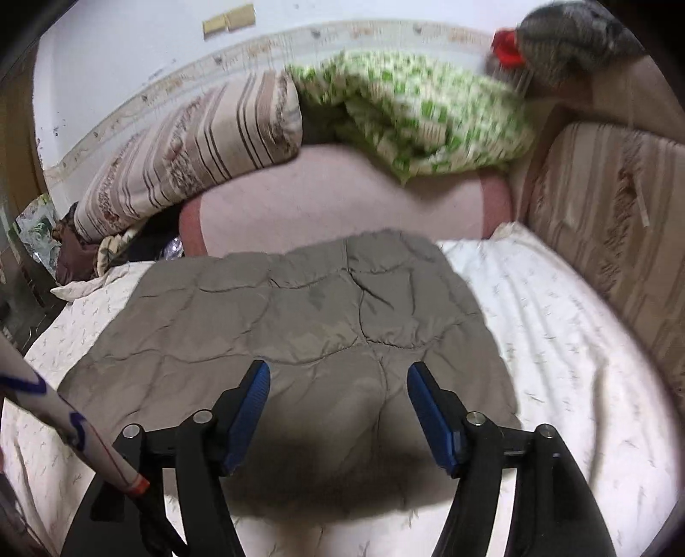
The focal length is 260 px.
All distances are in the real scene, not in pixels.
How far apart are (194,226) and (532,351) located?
2.236ft

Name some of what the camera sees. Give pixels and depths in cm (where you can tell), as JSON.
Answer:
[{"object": "olive quilted garment", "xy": [300, 326], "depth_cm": 22.6}, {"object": "striped pillow", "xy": [193, 149], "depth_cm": 43.9}, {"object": "white leaf-print sheet", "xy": [557, 343], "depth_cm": 25.7}, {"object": "green-patterned quilt", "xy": [420, 106], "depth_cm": 33.1}, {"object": "pink mattress", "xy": [343, 196], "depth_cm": 50.1}, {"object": "striped padded headboard", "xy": [608, 214]}]

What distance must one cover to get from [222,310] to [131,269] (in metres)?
0.56

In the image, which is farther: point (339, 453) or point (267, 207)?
point (267, 207)

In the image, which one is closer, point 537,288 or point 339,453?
point 339,453

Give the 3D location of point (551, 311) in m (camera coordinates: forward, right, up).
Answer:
(0.301, 0.320, -0.024)

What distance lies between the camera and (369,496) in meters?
0.13

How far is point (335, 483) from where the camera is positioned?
0.432ft

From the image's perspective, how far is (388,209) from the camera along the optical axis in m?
0.50

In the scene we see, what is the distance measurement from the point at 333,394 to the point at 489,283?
1.088 feet

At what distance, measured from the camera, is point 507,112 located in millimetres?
357

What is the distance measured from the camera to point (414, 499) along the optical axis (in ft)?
0.41

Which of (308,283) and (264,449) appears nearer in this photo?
(264,449)

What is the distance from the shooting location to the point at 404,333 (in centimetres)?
21.0

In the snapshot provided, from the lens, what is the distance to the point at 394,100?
0.34 m

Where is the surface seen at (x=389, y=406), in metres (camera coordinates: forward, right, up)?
(0.165, 0.034, -0.075)

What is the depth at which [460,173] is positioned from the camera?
1.543 ft
